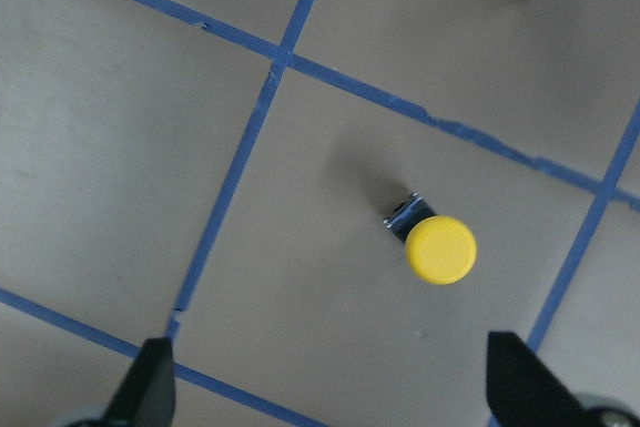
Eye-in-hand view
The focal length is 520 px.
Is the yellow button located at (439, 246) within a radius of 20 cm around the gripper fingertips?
Yes.

